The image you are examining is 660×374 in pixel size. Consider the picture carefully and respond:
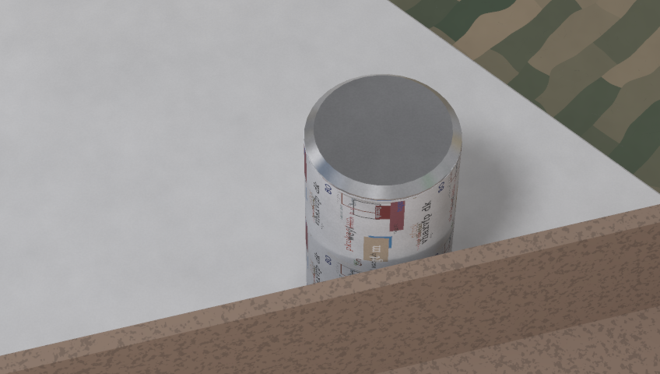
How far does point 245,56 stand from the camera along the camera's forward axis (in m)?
0.947

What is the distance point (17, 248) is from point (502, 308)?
0.234m

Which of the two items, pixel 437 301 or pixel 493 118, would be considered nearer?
pixel 437 301

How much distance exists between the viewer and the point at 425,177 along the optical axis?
751 millimetres

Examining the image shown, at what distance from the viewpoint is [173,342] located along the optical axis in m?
0.766

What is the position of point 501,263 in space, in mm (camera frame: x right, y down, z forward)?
(73, 33, 787)

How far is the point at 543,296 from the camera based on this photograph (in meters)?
0.819

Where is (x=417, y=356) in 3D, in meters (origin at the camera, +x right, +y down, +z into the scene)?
(0.040, 0.076, 0.831)

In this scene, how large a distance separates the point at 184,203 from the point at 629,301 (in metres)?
0.218

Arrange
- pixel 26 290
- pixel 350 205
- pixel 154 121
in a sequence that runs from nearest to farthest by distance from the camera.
1. pixel 350 205
2. pixel 26 290
3. pixel 154 121

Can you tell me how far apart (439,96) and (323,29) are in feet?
0.630

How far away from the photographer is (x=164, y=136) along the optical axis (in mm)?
917

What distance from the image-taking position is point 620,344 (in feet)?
2.765

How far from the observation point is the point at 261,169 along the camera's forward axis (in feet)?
2.969

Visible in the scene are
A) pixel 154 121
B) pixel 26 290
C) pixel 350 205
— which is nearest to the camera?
pixel 350 205

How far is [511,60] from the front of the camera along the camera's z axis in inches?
73.91

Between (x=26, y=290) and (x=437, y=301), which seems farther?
(x=26, y=290)

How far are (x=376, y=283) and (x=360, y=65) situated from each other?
19.6 cm

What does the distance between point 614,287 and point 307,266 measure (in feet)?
0.457

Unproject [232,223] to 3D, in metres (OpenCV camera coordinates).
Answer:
(-0.047, 0.017, 0.886)

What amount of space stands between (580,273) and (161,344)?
0.617 ft

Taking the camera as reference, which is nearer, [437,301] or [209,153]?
[437,301]

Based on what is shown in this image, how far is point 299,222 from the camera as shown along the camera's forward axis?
0.886 m
